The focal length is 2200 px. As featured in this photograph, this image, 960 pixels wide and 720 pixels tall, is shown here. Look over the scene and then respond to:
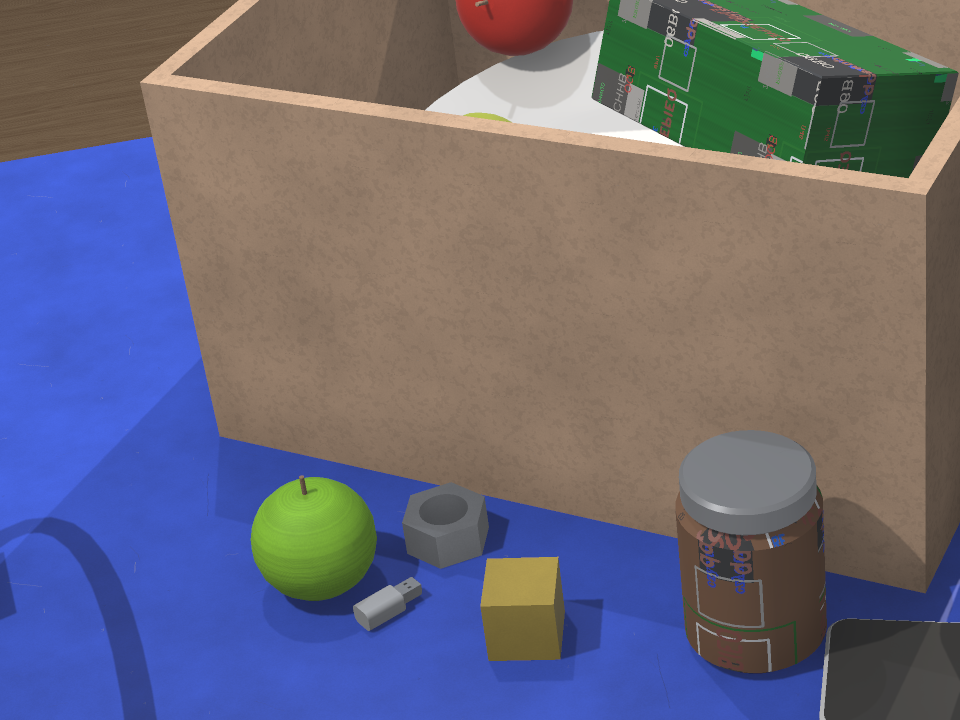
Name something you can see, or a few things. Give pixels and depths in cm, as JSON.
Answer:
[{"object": "block", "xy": [523, 609], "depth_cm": 102.1}, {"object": "plug", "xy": [386, 603], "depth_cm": 106.8}]

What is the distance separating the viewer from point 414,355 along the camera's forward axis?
1.112 metres

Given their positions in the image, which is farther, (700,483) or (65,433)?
(65,433)

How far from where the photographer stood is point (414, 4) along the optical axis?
1.307 meters

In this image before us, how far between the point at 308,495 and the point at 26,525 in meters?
0.188

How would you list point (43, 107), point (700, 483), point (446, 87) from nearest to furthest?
1. point (700, 483)
2. point (446, 87)
3. point (43, 107)

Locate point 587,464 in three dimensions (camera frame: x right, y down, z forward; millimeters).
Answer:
(54, 52, 1100)

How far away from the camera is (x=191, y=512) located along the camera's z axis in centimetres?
116.3

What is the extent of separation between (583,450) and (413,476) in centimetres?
11.1

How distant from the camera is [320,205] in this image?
3.555 feet

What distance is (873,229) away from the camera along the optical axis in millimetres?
944

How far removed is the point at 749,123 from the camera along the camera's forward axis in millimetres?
1041

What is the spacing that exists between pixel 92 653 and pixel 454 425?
0.702 ft

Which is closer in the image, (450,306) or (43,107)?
(450,306)

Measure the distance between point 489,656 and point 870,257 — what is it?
0.860ft

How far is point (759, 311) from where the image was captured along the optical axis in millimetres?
996

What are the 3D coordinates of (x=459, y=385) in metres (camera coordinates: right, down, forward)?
(-0.010, 0.013, 1.110)

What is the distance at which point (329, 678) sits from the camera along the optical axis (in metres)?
1.045
